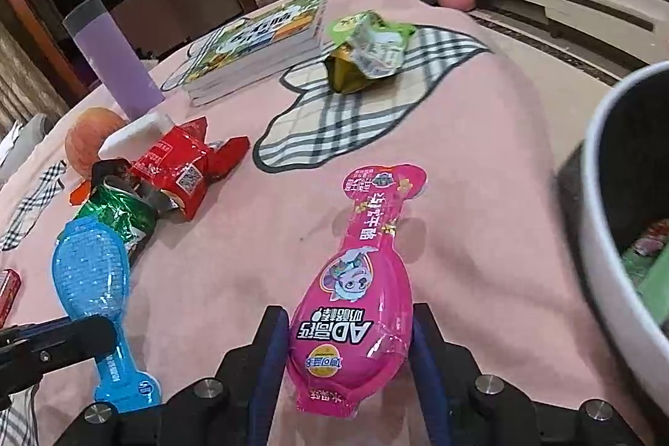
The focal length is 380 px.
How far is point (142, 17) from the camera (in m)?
2.982
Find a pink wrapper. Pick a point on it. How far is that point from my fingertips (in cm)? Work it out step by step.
Where the fingertips would meet: at (347, 322), depth ≈ 12.9 cm
Pink wrapper: at (351, 324), depth ≈ 10.6 cm
Ahead = object depth - fingertip depth = 10.6 - 12.9 = -2.3 cm
Right of the fingertips ≈ 0.1 cm
Down from the fingertips ≈ -0.6 cm
Distance = √(ahead² + right² + down²) = √((-2.3)² + 0.1² + (-0.6)²) = 2.4 cm
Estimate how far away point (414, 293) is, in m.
0.147
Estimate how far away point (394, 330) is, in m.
0.105
